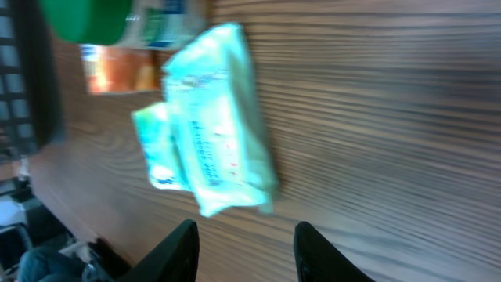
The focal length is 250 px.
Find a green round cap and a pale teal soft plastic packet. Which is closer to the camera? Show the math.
Green round cap: pixel (86, 19), depth ≈ 12.8 cm
Pale teal soft plastic packet: pixel (219, 117), depth ≈ 16.7 cm
Compare the depths: 12.8 < 16.7
Closer: green round cap
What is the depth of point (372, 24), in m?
0.125
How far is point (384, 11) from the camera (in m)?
0.121
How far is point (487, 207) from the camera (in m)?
0.113
